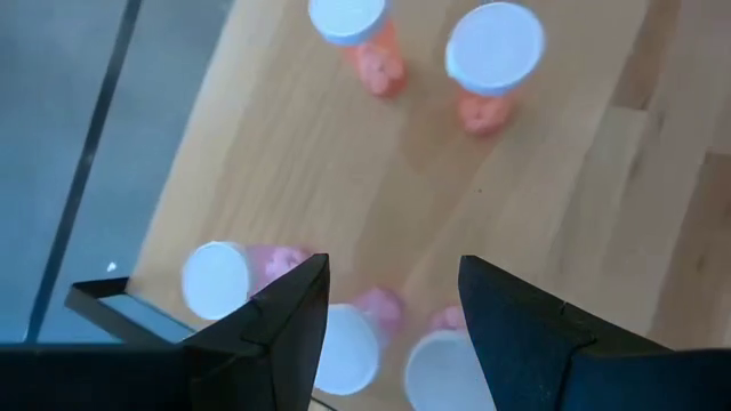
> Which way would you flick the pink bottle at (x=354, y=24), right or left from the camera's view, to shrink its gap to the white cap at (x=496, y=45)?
right
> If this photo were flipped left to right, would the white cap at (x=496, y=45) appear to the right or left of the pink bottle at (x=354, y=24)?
left
